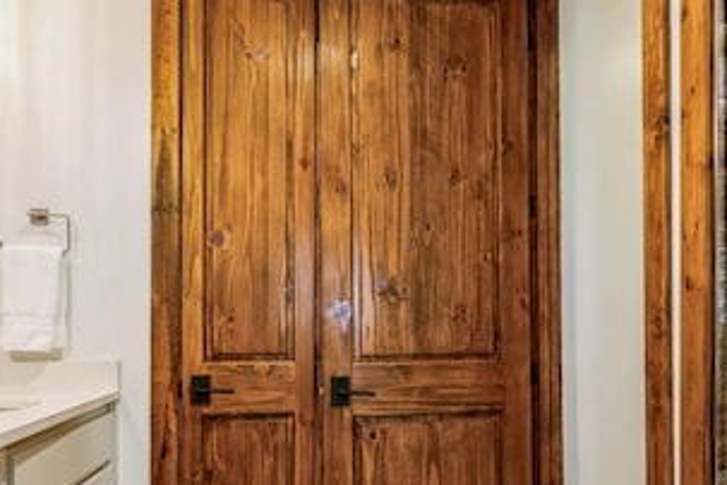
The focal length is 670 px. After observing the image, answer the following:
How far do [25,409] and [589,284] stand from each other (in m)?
1.95

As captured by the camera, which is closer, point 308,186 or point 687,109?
point 687,109

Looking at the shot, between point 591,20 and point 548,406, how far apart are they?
153 centimetres

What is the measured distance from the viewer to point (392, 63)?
8.29ft

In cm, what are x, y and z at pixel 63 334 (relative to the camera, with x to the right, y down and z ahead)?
(-95, 31, 224)

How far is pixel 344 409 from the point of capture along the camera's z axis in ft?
7.56

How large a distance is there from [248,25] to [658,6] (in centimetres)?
142

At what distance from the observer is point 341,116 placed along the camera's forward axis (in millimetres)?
2471

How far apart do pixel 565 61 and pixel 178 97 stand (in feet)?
4.74

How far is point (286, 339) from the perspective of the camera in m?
2.38

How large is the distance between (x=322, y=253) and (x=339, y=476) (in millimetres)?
778

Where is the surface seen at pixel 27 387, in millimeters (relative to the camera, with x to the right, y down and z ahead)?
(-1062, 478, 2226)

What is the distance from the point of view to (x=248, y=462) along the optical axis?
2.30 meters

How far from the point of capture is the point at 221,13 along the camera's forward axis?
99.2 inches

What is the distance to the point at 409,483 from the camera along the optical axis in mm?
2300

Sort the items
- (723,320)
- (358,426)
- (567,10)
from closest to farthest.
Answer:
(723,320)
(358,426)
(567,10)

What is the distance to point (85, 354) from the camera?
90.5 inches

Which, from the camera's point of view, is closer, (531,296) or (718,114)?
(718,114)

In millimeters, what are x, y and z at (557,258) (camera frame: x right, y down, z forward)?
(738, 67, 2499)

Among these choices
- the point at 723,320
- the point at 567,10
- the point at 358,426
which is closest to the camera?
the point at 723,320

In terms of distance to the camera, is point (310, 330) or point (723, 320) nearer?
point (723, 320)

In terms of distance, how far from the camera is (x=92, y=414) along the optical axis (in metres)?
1.97

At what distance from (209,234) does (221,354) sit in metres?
0.41
